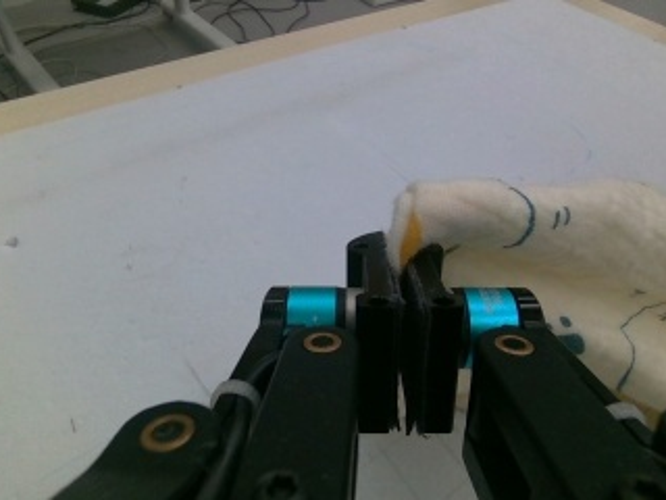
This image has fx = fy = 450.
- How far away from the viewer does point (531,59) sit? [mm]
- roughly 366 mm
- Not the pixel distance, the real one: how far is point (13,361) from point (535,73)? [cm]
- roughly 37.7 cm
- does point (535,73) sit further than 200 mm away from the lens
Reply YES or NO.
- YES
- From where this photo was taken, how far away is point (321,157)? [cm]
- roughly 26.7 cm
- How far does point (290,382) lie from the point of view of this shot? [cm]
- roughly 6.3 cm
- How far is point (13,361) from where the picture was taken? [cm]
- roughly 17.7 cm
